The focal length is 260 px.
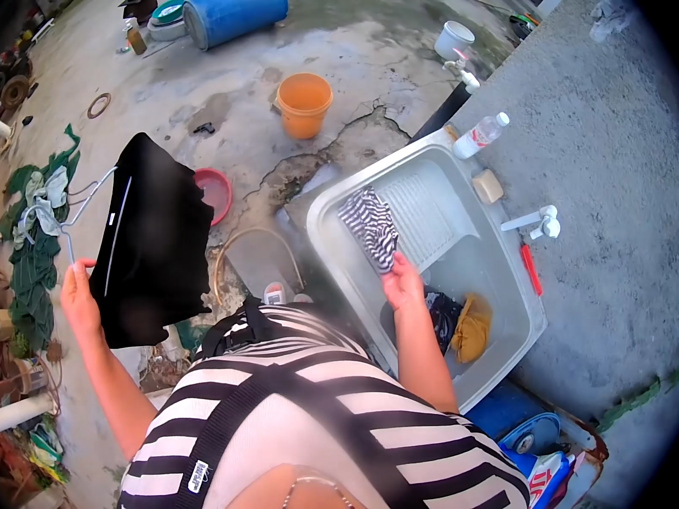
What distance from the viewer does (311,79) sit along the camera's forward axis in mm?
1271

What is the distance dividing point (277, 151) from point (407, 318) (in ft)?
5.11

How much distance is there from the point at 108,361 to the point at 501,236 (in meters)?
1.00

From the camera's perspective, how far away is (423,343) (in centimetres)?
45.3

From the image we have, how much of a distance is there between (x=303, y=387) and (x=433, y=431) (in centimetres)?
13.0

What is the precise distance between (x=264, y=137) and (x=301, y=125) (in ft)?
0.99

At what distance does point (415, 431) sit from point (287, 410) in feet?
0.38

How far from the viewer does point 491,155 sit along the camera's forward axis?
66.3cm

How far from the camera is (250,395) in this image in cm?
19.4

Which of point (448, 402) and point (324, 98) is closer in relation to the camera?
point (448, 402)

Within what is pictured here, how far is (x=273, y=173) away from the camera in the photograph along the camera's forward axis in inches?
64.95

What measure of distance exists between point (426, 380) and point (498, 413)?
598 mm

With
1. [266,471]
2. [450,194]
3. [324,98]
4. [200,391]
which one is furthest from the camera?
[324,98]

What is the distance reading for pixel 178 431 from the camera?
151mm

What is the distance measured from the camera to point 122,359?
119.8cm

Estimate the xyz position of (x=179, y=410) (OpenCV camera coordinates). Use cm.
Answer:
(-13.8, 13.9, 16.8)

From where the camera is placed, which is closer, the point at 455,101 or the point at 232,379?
the point at 232,379

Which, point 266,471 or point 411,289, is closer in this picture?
point 266,471

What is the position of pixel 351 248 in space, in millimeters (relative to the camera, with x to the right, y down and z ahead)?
(31, -15, 661)

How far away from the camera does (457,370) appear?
815 millimetres

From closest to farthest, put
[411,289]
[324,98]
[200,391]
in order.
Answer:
[200,391] → [411,289] → [324,98]

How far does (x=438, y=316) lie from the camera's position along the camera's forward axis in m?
0.81

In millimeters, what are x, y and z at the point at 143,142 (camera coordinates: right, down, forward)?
(-356, -208, 345)
